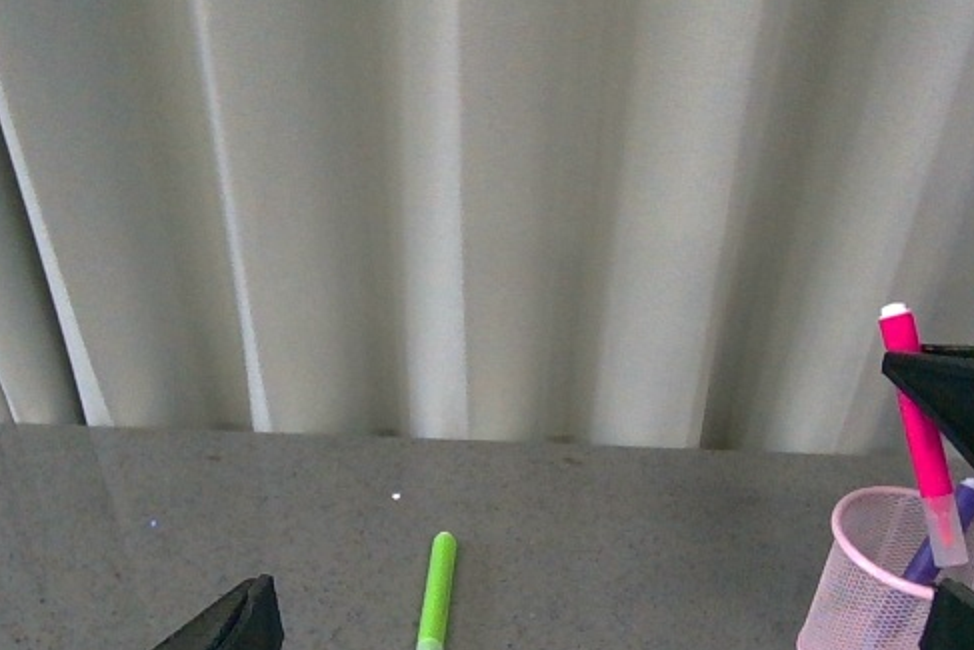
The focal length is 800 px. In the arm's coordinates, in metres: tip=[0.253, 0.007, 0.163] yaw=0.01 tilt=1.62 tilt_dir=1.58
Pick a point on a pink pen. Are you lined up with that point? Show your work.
Pink pen: pixel (897, 323)
Spot straight below the gripper: below the image
Error right in the image ≈ 0.155 m
Error up in the image ≈ 0.245 m
Image right, in the arm's axes = (cos(yaw), sin(yaw)) = (cos(0.01), sin(0.01)) = (1.000, 0.010)
Image up, in the arm's axes = (-sin(yaw), cos(yaw)) = (-0.010, 1.000)
Move = error right × image right + error up × image up = 0.155 × (1.000, 0.010) + 0.245 × (-0.010, 1.000) = (0.153, 0.247) m
Goal = tip + move = (0.253, 0.007) + (0.153, 0.247) = (0.406, 0.254) m
Length of the move = √(0.153² + 0.247²) = 0.291 m
Lined up (within 0.02 m)? 0.291 ≥ 0.02, so no
